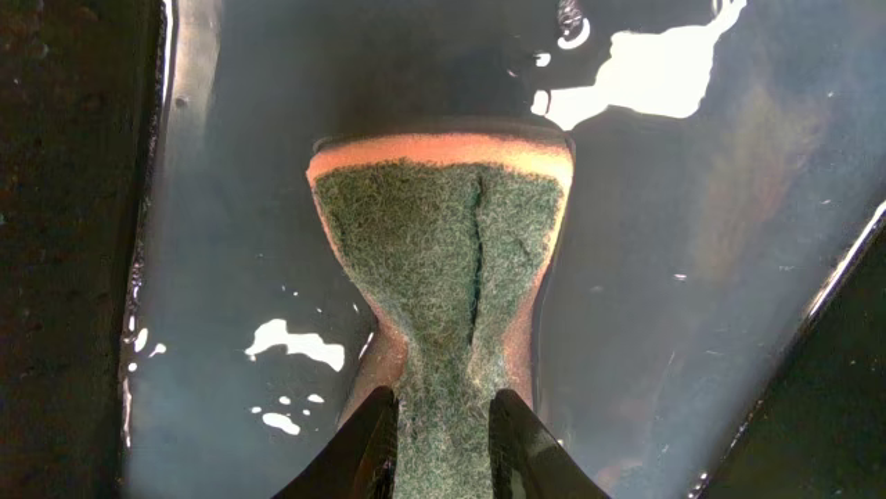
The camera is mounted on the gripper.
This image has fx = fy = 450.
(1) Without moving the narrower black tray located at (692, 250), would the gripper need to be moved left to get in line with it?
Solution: No.
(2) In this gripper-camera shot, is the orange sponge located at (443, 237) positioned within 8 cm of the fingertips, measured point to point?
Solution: Yes.
